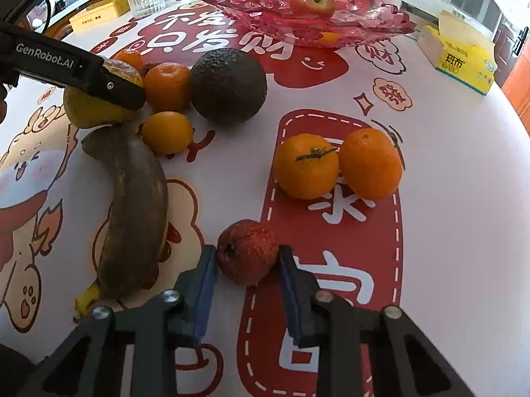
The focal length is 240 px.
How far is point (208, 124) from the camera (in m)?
0.18
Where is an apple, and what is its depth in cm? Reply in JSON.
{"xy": [313, 1], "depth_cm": 23.2}
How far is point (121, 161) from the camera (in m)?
0.13
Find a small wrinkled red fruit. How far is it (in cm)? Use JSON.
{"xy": [247, 256], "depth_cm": 10.4}
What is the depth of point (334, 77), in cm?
21.0
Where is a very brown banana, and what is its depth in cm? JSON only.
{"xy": [137, 210], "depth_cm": 11.5}
